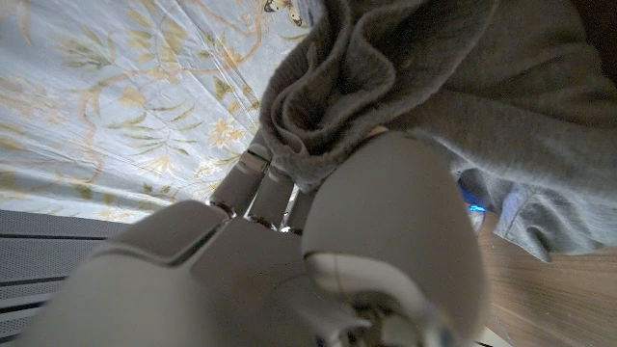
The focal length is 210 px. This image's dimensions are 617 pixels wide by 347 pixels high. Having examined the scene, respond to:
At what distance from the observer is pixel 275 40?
43.9 centimetres

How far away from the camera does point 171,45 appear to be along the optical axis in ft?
1.199

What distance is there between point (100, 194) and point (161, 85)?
1.151 feet

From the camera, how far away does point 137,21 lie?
32.2cm

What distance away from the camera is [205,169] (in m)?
0.654

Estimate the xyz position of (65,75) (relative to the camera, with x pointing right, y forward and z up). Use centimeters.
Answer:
(-38.7, 33.5, 15.2)

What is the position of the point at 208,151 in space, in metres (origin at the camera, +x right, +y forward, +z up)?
(-0.292, 0.603, 0.076)

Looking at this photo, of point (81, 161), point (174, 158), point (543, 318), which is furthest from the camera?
point (174, 158)

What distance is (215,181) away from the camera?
2.377ft

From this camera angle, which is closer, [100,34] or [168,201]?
[100,34]

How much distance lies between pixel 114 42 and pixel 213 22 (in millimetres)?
151

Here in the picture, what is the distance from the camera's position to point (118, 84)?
37.5 centimetres

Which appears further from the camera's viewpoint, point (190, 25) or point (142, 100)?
point (142, 100)

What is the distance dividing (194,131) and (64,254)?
1.204 m

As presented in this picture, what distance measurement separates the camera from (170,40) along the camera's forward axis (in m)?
0.358

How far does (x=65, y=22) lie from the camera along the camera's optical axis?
0.291 m

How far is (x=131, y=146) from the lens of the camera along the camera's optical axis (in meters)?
0.482

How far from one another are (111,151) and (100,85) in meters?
0.162

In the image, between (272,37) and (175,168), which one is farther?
(175,168)

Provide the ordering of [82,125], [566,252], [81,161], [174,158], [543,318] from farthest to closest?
[174,158] → [81,161] → [82,125] → [543,318] → [566,252]

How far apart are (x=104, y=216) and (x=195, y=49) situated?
0.544 meters

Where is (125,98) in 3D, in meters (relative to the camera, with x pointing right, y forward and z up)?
(-0.348, 0.400, 0.142)

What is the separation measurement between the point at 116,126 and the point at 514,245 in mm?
704
